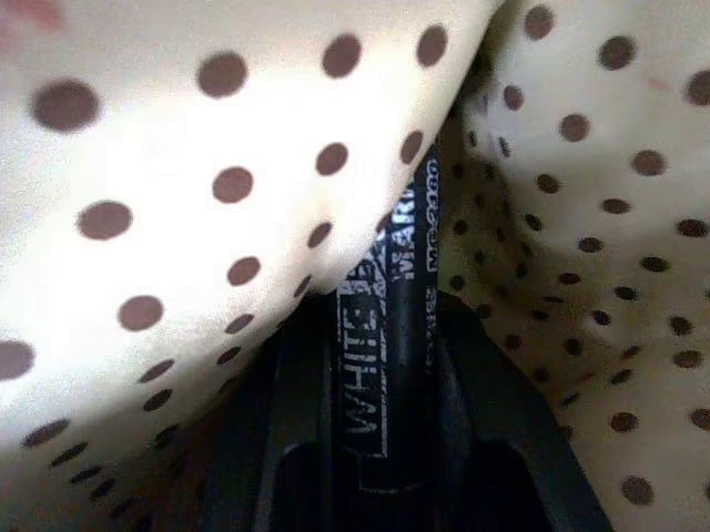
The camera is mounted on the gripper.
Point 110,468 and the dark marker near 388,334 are two inches apart.
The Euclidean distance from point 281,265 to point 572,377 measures three inches.
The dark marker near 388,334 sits three inches from the camera.
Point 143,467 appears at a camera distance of three inches.
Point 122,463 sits three inches from the camera.
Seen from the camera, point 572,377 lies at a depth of four inches.
